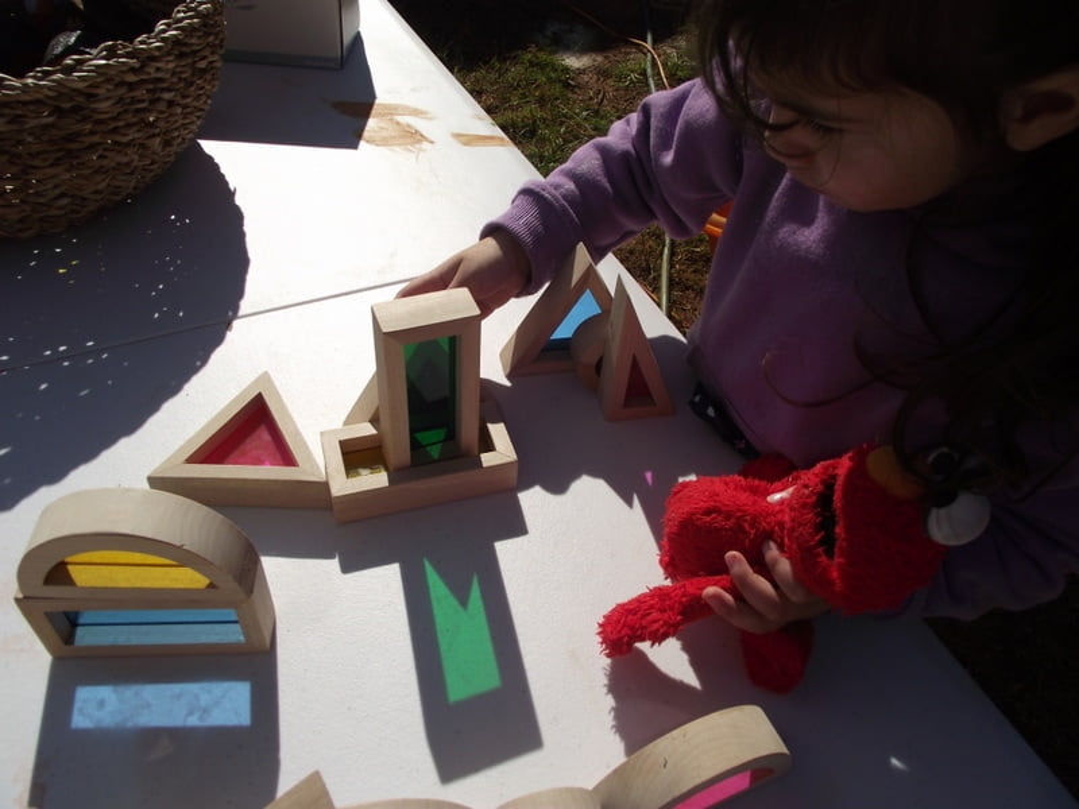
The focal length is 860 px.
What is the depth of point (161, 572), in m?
0.556
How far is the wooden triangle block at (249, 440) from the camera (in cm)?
68.8
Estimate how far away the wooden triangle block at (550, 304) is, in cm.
79.7
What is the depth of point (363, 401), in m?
0.723
